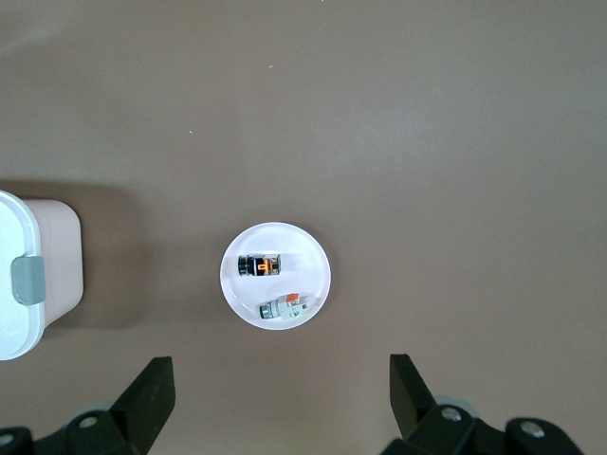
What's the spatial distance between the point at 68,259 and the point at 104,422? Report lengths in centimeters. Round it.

A string stretched from the point at 68,259 to the point at 104,422 would measure 58 cm.

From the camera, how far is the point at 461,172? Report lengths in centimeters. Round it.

Seen from the camera, the point at 461,172 lies at a depth of 59 cm.

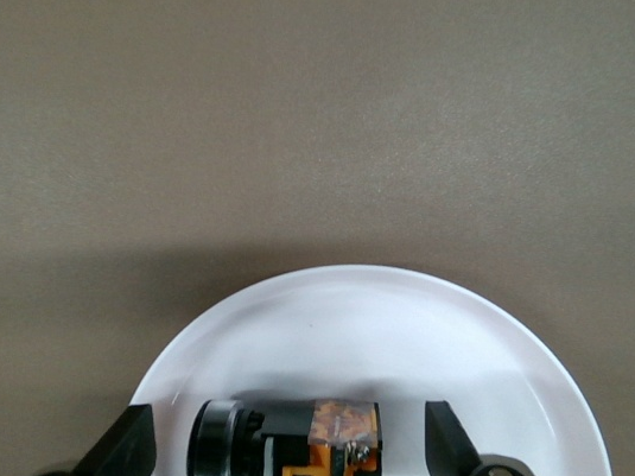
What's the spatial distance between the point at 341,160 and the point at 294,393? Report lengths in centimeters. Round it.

A string stretched from the point at 341,160 to the point at 294,393 would measure 9 cm.

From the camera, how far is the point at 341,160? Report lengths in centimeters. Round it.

Seen from the camera, the point at 341,160 lies at a depth of 18 cm.

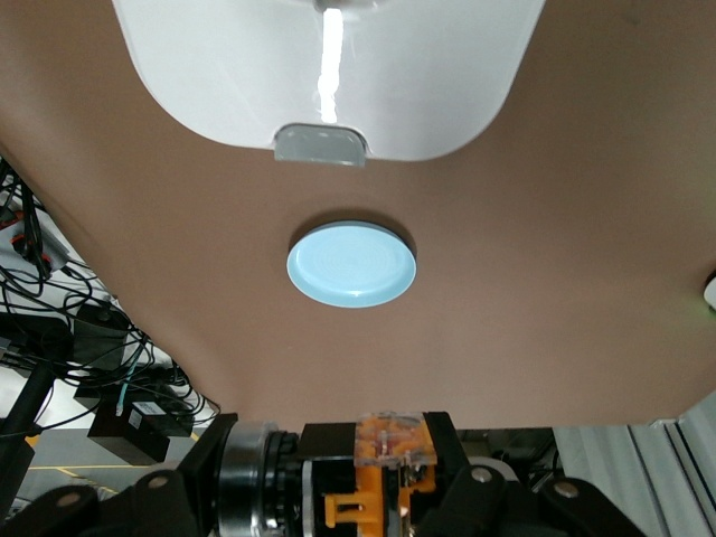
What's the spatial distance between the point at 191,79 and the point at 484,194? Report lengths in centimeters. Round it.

A string stretched from the point at 191,79 to the point at 484,194 would measure 37 cm.

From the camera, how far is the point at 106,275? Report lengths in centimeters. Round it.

Seen from the camera, the point at 106,275 lies at a depth of 66 cm.

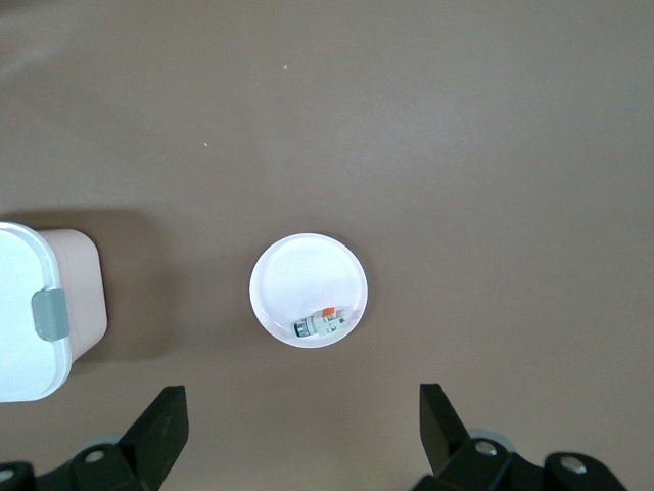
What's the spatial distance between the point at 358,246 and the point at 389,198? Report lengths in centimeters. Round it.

A string stretched from the point at 358,246 to the point at 389,198 would measure 9 cm.

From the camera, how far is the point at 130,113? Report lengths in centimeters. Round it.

Seen from the camera, the point at 130,113 lies at a depth of 60 cm.

